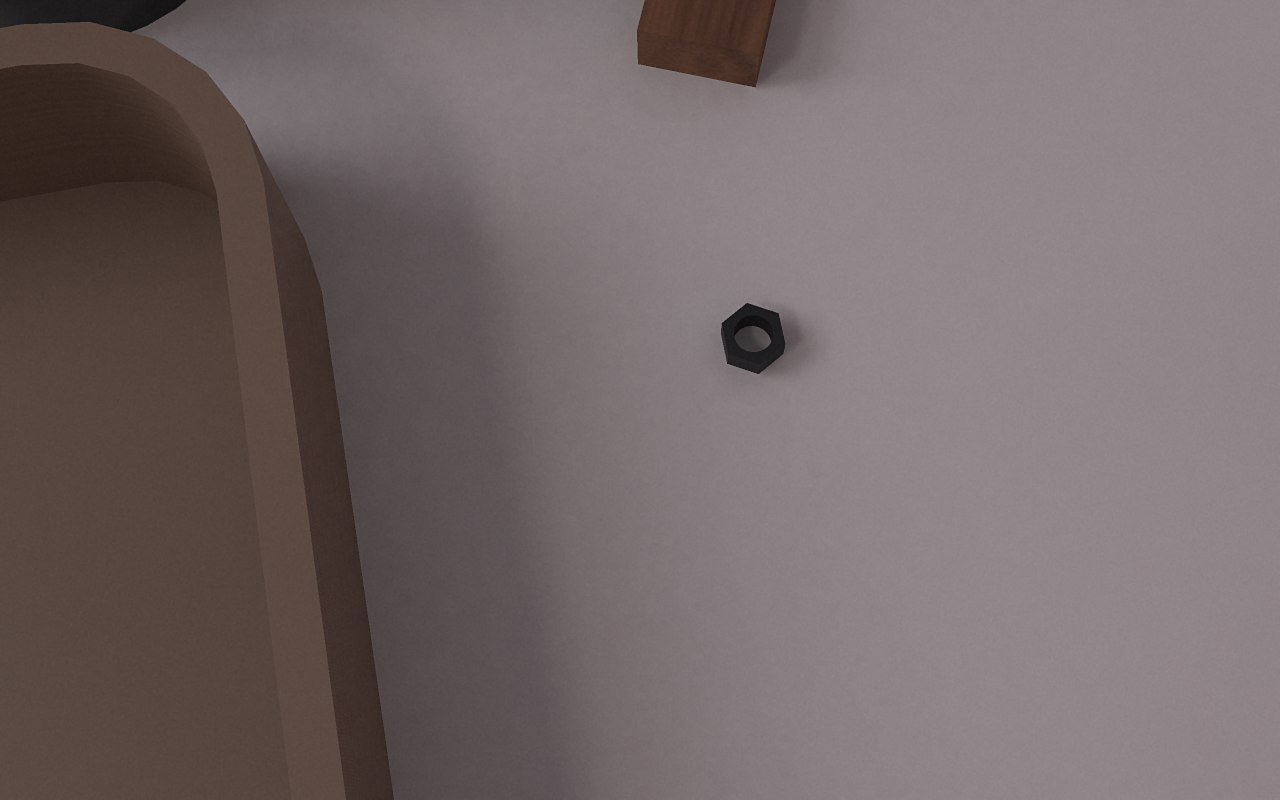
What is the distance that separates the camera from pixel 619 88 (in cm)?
29.5

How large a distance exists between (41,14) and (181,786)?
0.441ft

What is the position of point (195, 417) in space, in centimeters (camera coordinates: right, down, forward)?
(-7.3, 0.3, 27.4)

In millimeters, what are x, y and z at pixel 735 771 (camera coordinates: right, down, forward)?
(15, 58, 258)

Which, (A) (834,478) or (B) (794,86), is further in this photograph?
(B) (794,86)

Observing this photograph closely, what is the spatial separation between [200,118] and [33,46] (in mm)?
29

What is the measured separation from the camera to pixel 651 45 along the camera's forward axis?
289 millimetres

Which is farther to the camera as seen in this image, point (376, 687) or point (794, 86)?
point (794, 86)

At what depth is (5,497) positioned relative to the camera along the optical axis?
27.0 cm

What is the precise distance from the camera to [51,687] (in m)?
0.260

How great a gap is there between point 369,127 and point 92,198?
0.049m

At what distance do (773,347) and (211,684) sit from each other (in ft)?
0.343

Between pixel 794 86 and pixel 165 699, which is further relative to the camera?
pixel 794 86

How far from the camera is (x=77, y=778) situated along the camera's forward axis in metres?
0.256

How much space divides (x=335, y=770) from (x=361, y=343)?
8.7cm

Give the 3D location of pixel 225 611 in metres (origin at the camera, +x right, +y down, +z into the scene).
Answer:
(-0.066, 0.034, 0.264)

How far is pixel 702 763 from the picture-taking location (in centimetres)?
25.8

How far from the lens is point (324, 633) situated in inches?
8.74

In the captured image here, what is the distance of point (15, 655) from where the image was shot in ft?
0.859

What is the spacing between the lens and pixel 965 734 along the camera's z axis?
259 mm

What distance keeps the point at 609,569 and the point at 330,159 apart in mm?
88
